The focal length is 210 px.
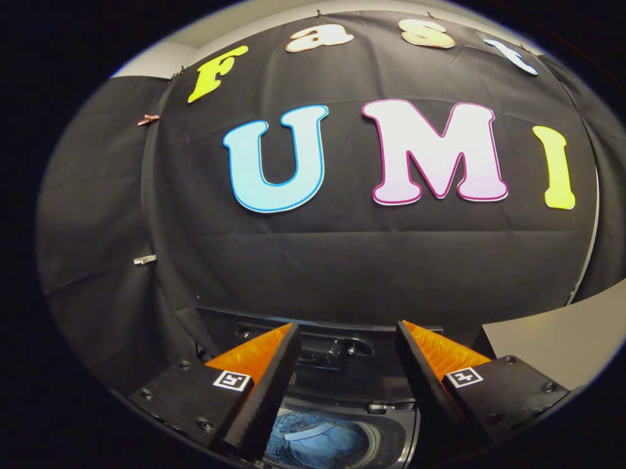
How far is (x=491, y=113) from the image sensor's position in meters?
0.30

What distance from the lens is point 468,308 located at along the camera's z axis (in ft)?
1.36

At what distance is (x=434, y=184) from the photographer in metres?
0.41

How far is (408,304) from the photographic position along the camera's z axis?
474 mm

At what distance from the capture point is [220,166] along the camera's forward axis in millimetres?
590

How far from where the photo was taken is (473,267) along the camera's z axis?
1.320 feet

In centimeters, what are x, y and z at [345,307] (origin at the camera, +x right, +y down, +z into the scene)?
(8.2, 22.7, 53.5)

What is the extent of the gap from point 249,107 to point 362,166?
1.419 ft

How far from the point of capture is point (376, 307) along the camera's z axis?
506 mm

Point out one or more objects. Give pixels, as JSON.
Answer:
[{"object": "washing machine", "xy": [404, 430]}, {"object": "clothes", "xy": [319, 442]}, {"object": "pale grey panel", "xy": [567, 332]}]

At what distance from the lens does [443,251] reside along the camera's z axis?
42.6cm

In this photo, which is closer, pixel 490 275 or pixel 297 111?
pixel 490 275

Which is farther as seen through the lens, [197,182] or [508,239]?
[197,182]

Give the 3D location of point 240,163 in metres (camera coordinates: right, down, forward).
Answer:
(-0.223, -0.237, 0.564)

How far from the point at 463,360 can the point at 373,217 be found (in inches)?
16.86

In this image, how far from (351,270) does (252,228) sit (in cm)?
30.7

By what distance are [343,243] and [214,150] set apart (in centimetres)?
54.5

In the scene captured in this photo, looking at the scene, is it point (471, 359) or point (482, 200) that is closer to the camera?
point (471, 359)
